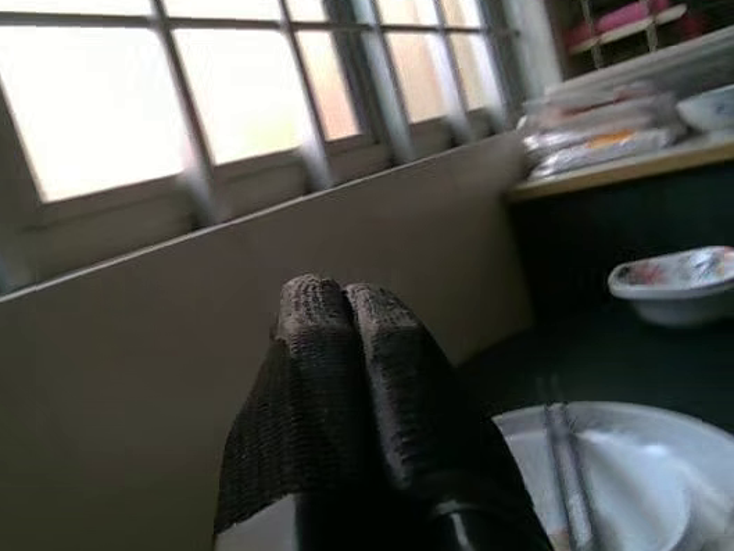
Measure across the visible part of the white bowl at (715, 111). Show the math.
Physical size ≈ 5.5 cm
Endpoints: (710, 91), (720, 129)
Size in pixels = sqrt((720 - 710)^2 + (129 - 91)^2) = 39 px
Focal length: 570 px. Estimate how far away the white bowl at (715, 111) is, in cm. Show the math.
Depth = focal length * physical size / size in pixels = 570 * 5.5 / 39 = 80.4 cm
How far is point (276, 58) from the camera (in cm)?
67.0
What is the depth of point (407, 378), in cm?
6.7
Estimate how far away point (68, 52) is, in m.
0.474
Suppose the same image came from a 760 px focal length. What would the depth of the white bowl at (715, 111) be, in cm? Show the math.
Depth = focal length * physical size / size in pixels = 760 * 5.5 / 39 = 107.2 cm
